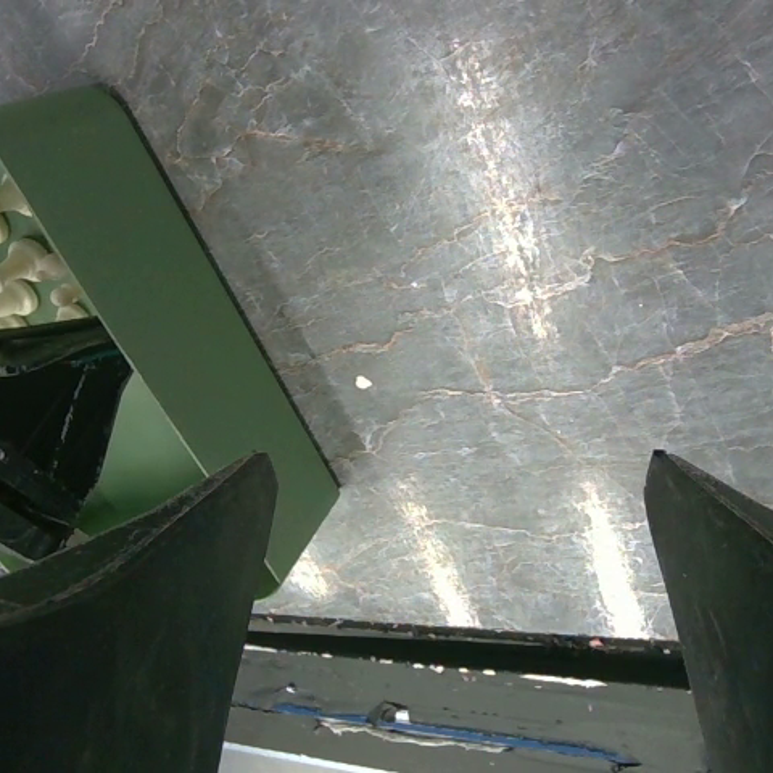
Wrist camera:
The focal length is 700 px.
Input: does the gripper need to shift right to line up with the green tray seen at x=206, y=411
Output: no
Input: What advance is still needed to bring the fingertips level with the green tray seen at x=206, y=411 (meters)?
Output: about 0.080 meters
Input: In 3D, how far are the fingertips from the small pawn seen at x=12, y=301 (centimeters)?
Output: about 27.3 centimeters
